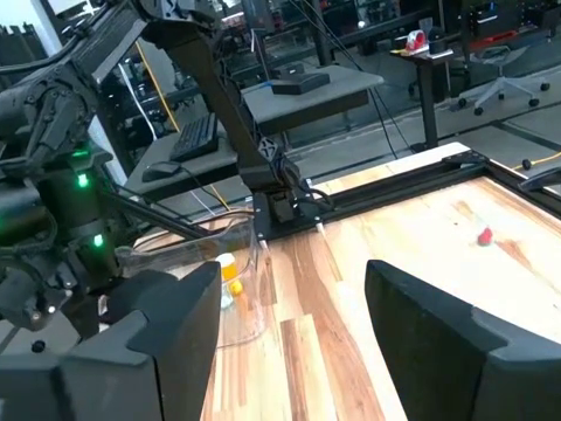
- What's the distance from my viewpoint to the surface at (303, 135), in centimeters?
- 372.8 cm
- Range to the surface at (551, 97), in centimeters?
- 324.7 cm
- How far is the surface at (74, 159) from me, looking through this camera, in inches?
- 11.6 in
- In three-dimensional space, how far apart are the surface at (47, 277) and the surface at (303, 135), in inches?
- 140.2 in
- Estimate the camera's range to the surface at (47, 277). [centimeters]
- 27.8 cm
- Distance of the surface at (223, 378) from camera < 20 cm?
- no
